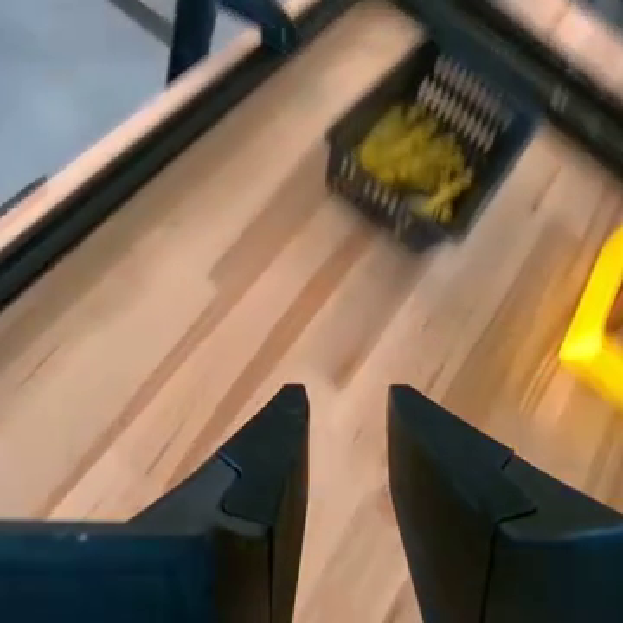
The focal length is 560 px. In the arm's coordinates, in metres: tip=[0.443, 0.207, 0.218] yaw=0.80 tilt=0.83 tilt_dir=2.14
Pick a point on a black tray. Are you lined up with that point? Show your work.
Black tray: pixel (430, 80)
Where the gripper would land if lowered vertically: (220, 525)
Gap right in the picture ≈ 0.142 m
Gap up in the picture ≈ 0.336 m
Picture right, in the arm's axes = (cos(yaw), sin(yaw)) = (cos(0.80), sin(0.80)) = (0.697, 0.717)
Picture up, in the arm's axes = (-sin(yaw), cos(yaw)) = (-0.717, 0.697)
Move = gap right × picture right + gap up × picture up = 0.142 × (0.697, 0.717) + 0.336 × (-0.717, 0.697) = (-0.142, 0.336) m
Target = tip + move = (0.443, 0.207) + (-0.142, 0.336) = (0.301, 0.543) m
Length of the move = √((-0.142)² + 0.336²) = 0.365 m
Lined up (within 0.02 m)? 0.365 ≥ 0.02, so no
